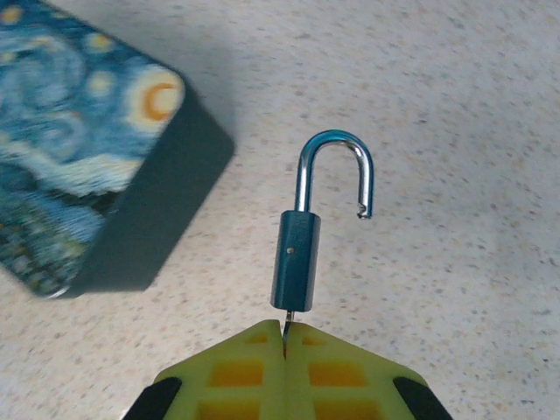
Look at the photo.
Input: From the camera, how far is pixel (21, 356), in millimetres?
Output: 239 mm
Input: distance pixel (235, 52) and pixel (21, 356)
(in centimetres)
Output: 26.6 cm
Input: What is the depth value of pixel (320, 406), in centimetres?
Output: 5.8 cm
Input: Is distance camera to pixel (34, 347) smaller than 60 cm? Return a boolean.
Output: true
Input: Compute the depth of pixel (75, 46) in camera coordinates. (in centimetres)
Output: 18.2 cm
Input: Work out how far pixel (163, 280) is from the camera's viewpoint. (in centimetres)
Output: 22.8 cm
